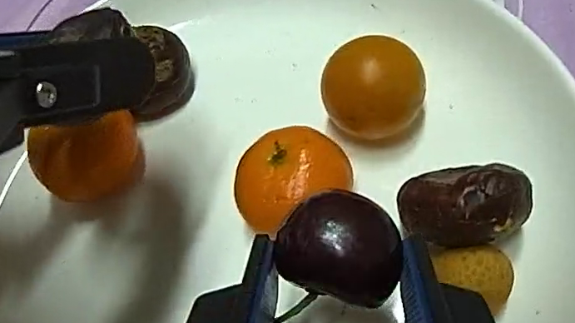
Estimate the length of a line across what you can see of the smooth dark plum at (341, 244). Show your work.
True span ≈ 2.5 cm
Edge pixels: (325, 295), (357, 194)
Apparent span = √((357 − 325)² + (295 − 194)²) = 106 px
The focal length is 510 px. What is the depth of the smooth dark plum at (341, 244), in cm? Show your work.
Distance = focal length × true span / apparent span = 510 × 2.5 / 106 = 12.0 cm
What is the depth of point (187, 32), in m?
0.230
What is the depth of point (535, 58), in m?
0.170
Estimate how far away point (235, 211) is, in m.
0.179
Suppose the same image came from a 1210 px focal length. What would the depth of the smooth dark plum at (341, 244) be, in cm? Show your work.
Distance = focal length × true span / apparent span = 1210 × 2.5 / 106 = 28.5 cm
